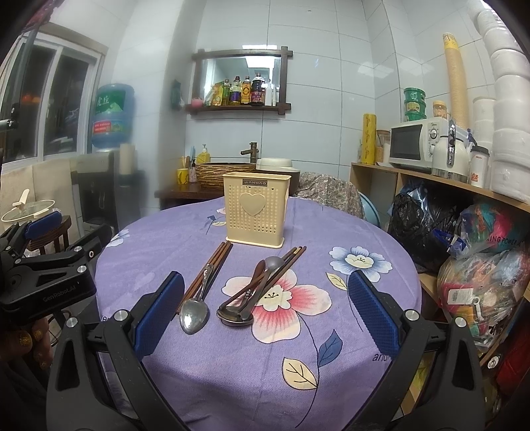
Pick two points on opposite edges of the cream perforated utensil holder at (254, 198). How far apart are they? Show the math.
Physical size ≈ 13.3 cm
Opposite edges: (225, 206), (285, 212)
Apparent size = √((285 − 225)² + (212 − 206)²) = 60 px
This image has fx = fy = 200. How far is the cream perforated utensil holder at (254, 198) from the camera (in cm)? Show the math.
Depth = focal length × physical size / apparent size = 200 × 13.3 / 60 = 44.3 cm
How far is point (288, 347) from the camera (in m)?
0.20
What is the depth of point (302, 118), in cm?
136.1
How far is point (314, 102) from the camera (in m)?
1.32
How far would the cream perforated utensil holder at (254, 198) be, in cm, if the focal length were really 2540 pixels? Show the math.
Depth = focal length × physical size / apparent size = 2540 × 13.3 / 60 = 563.0 cm
